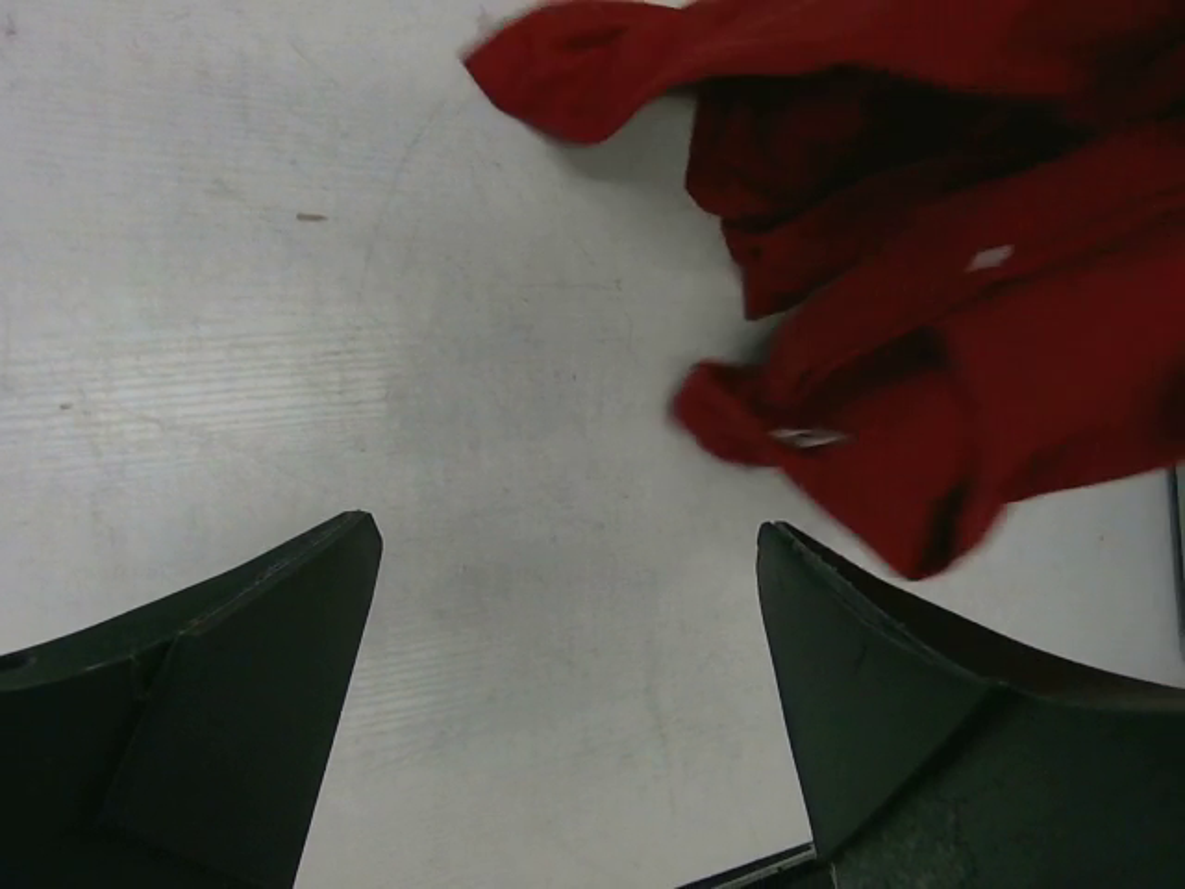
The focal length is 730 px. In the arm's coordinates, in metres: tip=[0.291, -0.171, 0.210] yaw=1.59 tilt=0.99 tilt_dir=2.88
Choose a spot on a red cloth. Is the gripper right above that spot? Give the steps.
Red cloth: at (923, 158)
Spot straight below the gripper: (418, 510)
Error right in the picture ≈ 0.224 m
Error up in the picture ≈ 0.171 m
Picture right, in the arm's axes = (cos(yaw), sin(yaw)) = (cos(1.59), sin(1.59)) = (-0.019, 1.000)
Picture up, in the arm's axes = (-sin(yaw), cos(yaw)) = (-1.000, -0.019)
Move = error right × picture right + error up × picture up = 0.224 × (-0.019, 1.000) + 0.171 × (-1.000, -0.019) = (-0.175, 0.221) m
New position = tip + move = (0.291, -0.171) + (-0.175, 0.221) = (0.116, 0.050) m
Distance to move = √((-0.175)² + 0.221²) = 0.282 m
Lined up (within 0.02 m)? 0.282 ≥ 0.02, so no
